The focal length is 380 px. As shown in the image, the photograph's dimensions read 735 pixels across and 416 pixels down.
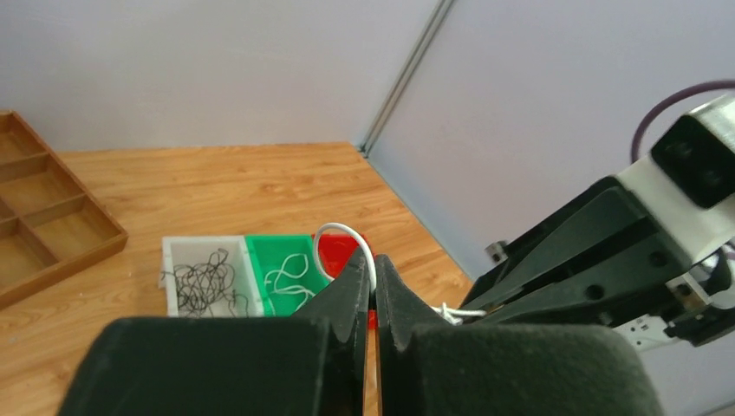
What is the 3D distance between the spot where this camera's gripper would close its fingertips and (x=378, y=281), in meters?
0.040

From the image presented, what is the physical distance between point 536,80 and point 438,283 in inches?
20.23

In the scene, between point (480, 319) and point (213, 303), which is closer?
point (480, 319)

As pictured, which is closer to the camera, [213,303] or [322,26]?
[213,303]

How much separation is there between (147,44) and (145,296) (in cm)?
41.4

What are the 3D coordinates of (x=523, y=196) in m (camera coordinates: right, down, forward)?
(0.360, -0.037, 0.897)

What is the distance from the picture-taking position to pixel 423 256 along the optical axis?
92.1cm

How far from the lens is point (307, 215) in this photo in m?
0.837

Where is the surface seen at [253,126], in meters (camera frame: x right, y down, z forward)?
(-0.286, -0.203, 0.886)

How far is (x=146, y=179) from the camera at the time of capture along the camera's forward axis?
70.2 cm

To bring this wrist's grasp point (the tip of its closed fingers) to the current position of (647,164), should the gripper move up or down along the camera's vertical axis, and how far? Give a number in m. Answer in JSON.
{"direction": "up", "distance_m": 0.044}

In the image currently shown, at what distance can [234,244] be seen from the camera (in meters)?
0.601

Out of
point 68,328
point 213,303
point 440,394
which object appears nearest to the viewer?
point 440,394

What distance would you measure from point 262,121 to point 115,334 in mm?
920

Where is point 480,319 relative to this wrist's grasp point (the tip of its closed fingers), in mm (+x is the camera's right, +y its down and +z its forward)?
(54, 36, 39)

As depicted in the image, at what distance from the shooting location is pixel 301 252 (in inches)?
26.48

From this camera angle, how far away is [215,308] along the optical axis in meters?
0.577

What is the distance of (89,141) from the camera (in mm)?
679

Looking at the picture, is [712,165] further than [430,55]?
No

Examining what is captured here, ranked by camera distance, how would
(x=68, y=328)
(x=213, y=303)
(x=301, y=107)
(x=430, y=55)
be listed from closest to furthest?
(x=68, y=328) → (x=213, y=303) → (x=301, y=107) → (x=430, y=55)

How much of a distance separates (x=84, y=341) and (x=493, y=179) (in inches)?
33.77

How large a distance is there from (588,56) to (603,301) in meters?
0.757

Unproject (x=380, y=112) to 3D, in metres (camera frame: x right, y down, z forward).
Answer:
(0.021, -0.302, 1.136)

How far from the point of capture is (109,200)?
636mm

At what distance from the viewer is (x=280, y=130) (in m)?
0.947

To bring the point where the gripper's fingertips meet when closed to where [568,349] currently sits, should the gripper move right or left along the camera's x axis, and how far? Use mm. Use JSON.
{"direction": "right", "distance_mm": 18}

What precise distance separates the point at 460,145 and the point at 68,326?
2.860 feet
